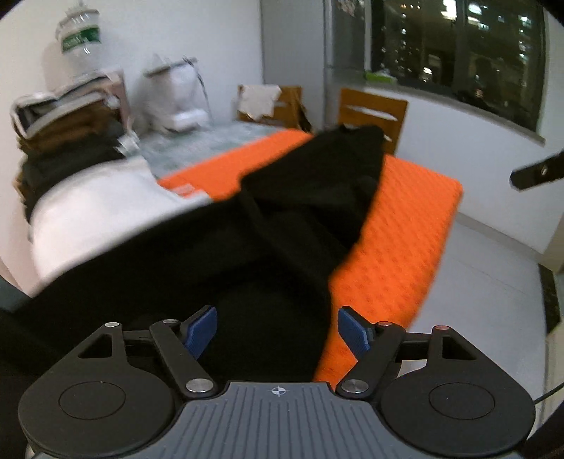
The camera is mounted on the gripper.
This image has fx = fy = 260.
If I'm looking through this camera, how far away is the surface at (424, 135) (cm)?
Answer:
The camera is 164.8 cm from the surface at (424, 135).
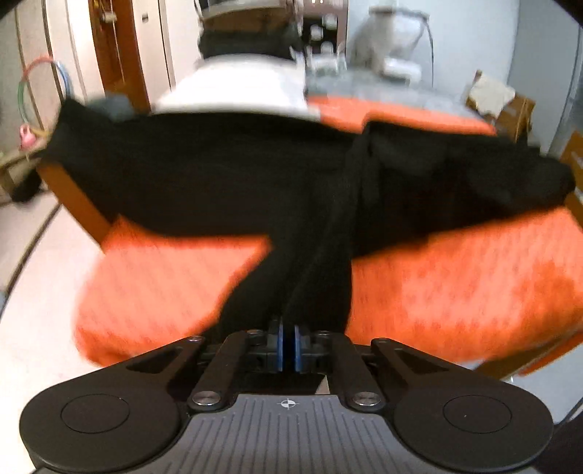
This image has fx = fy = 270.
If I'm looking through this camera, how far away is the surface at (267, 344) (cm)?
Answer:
The camera is 10.4 cm from the surface at (267, 344).
